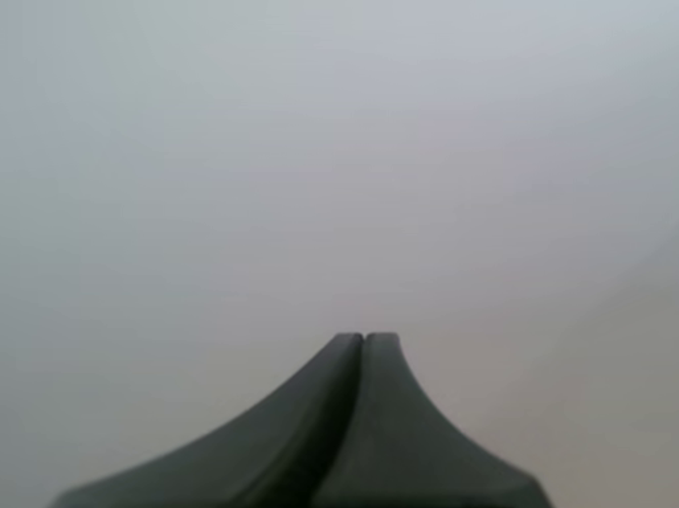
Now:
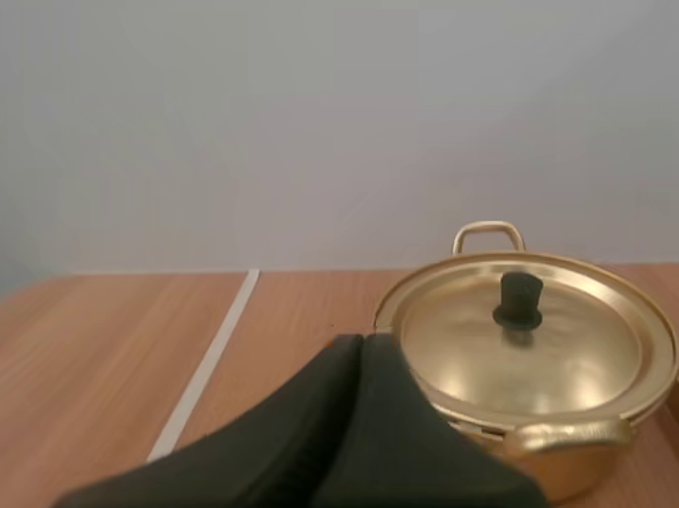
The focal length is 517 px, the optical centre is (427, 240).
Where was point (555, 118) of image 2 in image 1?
[520, 424]
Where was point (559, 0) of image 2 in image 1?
[505, 344]
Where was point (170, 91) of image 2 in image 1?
hidden
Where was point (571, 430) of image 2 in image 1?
out of view
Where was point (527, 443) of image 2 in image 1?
out of view
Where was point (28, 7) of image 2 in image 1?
[110, 408]
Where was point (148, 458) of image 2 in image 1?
out of view
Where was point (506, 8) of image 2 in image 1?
[468, 356]
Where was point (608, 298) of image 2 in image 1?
out of view
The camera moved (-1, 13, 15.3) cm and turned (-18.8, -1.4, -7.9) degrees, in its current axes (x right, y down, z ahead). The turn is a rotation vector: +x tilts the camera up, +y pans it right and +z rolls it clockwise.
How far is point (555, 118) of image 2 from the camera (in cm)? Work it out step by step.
Same point in image 1: (520, 424)
Lens distortion: small
Without the rotation = (520, 424) rotated by (18.8, 1.4, 7.9) degrees = (514, 259)
Disparity in y = 259 - 118 = 141 px
Pixels from centre = 259 - 240 = 19 px
Depth = (focal length * move down - pixels from centre * move ahead) / disparity = (517 * 13 - 19 * 15.3) / 141 = (6721 - 290.7) / 141 = 6430.3 / 141 = 45.6 cm
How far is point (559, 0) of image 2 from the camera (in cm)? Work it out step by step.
Same point in image 1: (505, 344)
Lens distortion: small
Without the rotation = (505, 344) rotated by (18.8, 1.4, 7.9) degrees = (514, 184)
Disparity in y = 184 - 0 = 184 px
Pixels from centre = 184 - 240 = -56 px
Depth = (focal length * move down - pixels from centre * move ahead) / disparity = (517 * 13 - (-56) * 15.3) / 184 = (6721 - (-856.8)) / 184 = 7577.8 / 184 = 41.2 cm
